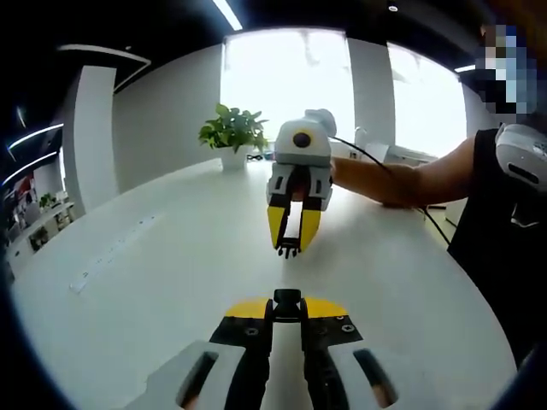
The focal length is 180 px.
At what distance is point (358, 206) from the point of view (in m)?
0.39

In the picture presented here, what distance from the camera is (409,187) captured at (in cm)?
32.7

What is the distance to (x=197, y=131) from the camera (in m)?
2.13

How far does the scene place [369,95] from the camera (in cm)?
178.8

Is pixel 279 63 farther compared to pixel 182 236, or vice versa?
pixel 279 63

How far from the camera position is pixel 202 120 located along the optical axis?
207.4 cm

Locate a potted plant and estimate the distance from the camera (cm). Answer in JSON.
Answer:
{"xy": [232, 132], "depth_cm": 76.9}

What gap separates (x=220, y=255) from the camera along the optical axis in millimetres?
240

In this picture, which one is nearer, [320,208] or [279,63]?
[320,208]

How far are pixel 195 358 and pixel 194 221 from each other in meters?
0.33

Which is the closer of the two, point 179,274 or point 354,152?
point 179,274

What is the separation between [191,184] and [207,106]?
2.02 metres

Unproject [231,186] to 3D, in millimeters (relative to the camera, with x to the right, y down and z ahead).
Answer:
(-170, -96, 586)

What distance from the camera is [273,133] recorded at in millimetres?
2228

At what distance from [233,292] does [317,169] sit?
19.2 centimetres

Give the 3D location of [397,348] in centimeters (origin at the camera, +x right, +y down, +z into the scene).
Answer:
(9.8, 11.3, 9.9)

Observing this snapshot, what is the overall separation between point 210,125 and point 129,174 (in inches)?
101.25

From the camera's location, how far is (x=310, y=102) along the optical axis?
2.01 metres

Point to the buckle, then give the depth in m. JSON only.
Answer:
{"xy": [287, 298], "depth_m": 0.119}

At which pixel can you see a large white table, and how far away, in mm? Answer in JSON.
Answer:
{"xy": [154, 282], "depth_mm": 179}
